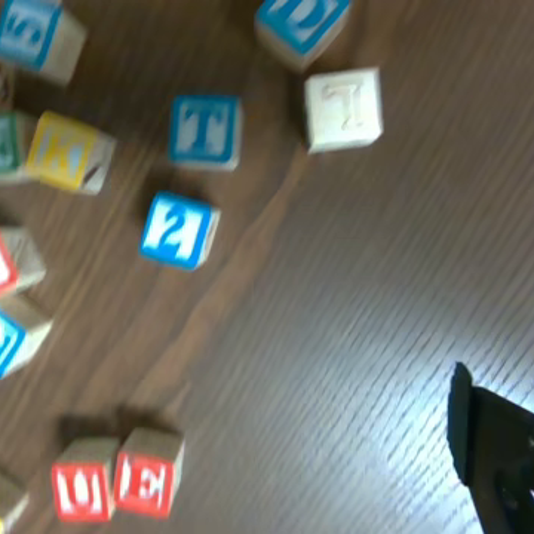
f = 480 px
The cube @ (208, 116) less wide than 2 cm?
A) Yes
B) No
B
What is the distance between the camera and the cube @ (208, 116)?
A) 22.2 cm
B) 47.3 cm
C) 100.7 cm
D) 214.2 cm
A
